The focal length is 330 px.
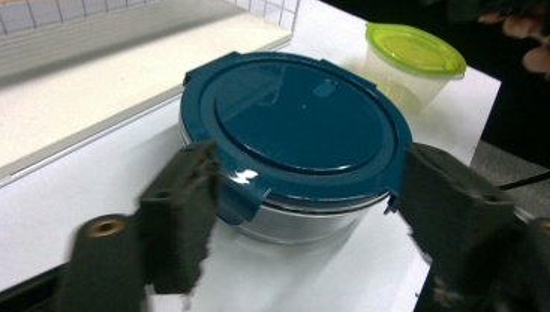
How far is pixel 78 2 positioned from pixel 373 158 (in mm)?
407

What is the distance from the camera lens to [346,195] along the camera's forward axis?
0.540 ft

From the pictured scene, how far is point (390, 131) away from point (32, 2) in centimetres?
42.6

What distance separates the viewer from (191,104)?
0.639 feet

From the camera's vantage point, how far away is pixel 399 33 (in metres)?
0.355

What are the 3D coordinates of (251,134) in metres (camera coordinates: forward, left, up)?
(0.184, 0.013, 0.012)

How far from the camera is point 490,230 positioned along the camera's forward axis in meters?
0.070

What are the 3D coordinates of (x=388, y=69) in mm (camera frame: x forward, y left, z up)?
(317, -112, 85)

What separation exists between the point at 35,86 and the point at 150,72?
90 millimetres

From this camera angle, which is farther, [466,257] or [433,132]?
[433,132]

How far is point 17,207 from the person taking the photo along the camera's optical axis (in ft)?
0.658

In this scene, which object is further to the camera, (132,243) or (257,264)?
(257,264)

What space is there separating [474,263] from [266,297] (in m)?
0.138

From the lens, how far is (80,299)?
50mm

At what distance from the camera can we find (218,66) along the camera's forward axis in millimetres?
228

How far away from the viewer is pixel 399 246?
0.229m

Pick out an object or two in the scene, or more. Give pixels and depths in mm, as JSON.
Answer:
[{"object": "green tub", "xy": [414, 48], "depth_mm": 336}, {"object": "blue lid", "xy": [300, 116], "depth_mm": 204}]

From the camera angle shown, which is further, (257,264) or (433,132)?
(433,132)
